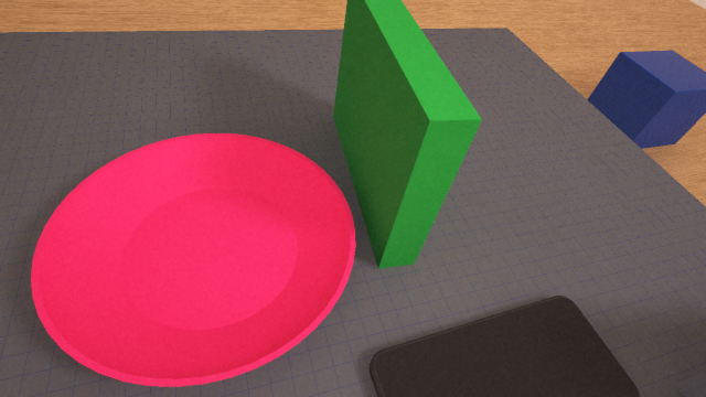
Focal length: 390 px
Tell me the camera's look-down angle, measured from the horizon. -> 48 degrees.
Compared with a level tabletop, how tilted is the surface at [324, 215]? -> 34 degrees.
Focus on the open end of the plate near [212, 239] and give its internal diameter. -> 167 mm.
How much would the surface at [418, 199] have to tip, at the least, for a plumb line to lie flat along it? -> 0 degrees.
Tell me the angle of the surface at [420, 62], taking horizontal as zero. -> 0 degrees.
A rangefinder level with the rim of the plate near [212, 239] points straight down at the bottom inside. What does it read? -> 21 mm.
